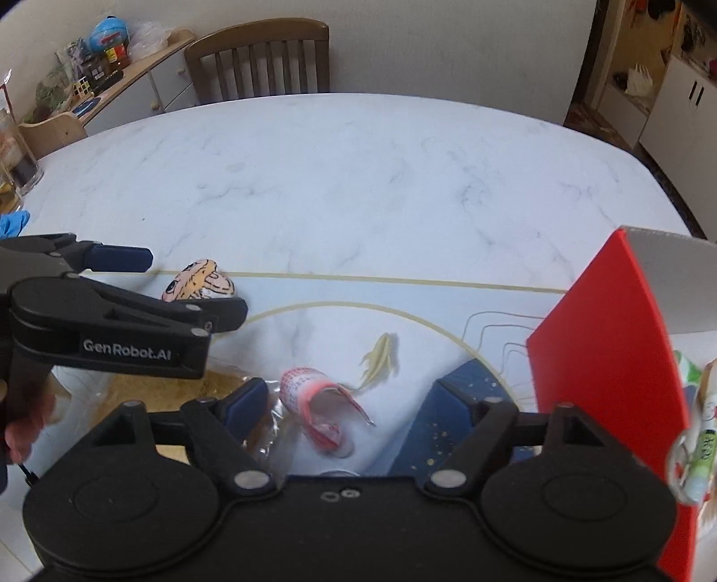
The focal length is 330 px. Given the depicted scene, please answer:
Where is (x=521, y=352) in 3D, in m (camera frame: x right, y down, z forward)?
(0.110, 0.030, 0.196)

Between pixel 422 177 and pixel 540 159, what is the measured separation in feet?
0.512

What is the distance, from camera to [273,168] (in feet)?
0.979

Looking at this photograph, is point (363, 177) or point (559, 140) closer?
point (363, 177)

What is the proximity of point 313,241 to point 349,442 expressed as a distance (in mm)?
147

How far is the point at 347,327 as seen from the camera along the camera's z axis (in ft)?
0.688

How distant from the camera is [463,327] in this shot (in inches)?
8.12

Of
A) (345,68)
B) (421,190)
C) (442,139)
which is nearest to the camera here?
(421,190)

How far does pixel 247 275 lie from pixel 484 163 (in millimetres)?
250

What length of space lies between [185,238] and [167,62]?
83.3 cm

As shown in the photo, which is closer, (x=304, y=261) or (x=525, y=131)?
(x=304, y=261)

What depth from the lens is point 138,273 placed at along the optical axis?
0.240 m

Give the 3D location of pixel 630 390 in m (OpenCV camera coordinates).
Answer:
(0.111, 0.033, 0.095)

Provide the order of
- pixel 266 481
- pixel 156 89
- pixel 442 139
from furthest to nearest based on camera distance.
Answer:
pixel 156 89 > pixel 442 139 > pixel 266 481

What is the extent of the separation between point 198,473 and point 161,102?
0.994 metres

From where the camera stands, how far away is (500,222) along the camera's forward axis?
0.253m

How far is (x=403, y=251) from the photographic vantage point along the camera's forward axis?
0.239 metres

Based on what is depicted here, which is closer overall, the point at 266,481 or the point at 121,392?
the point at 266,481

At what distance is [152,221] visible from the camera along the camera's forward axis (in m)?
0.272

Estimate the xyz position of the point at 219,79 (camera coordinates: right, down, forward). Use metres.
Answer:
(-0.432, -0.737, 0.833)

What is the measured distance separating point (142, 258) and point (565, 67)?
1.286 meters

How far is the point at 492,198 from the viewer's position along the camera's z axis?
0.883 ft

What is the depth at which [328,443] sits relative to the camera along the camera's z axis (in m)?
0.151
